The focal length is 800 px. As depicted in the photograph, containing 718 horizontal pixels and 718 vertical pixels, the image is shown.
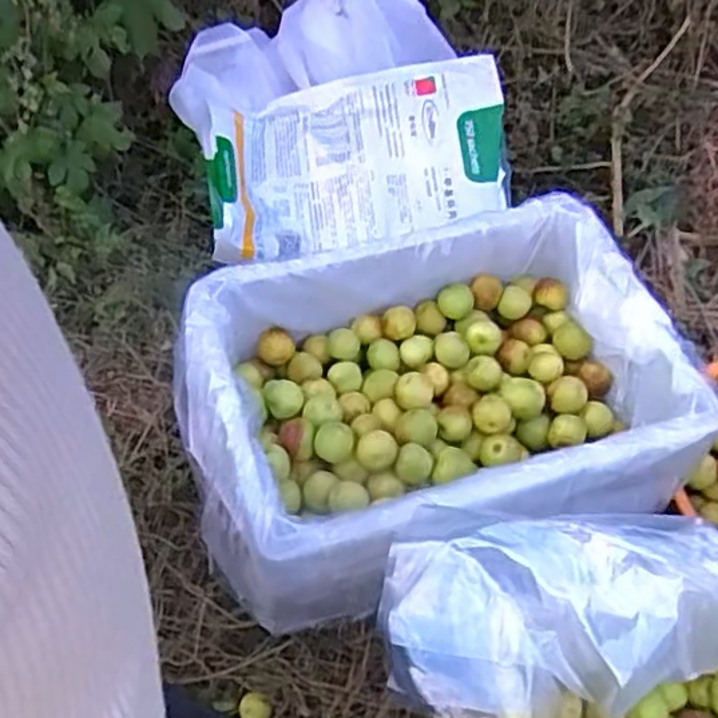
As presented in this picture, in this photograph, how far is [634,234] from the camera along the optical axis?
1.23 meters

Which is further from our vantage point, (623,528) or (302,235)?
(302,235)

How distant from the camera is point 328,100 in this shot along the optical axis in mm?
1117

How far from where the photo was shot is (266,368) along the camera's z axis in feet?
2.82

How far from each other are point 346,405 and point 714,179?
0.76 m

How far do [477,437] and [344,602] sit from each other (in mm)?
202

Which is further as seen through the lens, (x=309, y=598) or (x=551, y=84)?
(x=551, y=84)

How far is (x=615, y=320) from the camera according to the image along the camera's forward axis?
796 mm

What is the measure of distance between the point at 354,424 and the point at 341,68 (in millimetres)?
642

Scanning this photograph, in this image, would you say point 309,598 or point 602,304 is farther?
point 602,304

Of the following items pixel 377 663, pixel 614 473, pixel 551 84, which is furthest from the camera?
pixel 551 84

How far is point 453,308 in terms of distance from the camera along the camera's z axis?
886 mm

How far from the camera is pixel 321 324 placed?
0.86 metres

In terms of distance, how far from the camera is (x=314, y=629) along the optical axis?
31.93 inches

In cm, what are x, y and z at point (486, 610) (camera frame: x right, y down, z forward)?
(8.4, 16.7, 54.8)

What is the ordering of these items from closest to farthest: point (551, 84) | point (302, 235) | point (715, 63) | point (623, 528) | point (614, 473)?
point (623, 528) < point (614, 473) < point (302, 235) < point (551, 84) < point (715, 63)

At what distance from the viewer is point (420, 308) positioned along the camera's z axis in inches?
35.09

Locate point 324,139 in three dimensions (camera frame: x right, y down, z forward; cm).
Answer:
(-4.9, -30.9, 110.9)

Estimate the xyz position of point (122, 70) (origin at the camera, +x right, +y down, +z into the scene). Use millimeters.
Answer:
(-386, -472, 1266)

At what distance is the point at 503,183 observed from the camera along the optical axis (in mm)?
1082

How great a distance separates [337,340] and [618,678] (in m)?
0.45

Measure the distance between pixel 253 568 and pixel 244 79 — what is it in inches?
29.45

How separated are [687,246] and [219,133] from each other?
706 millimetres
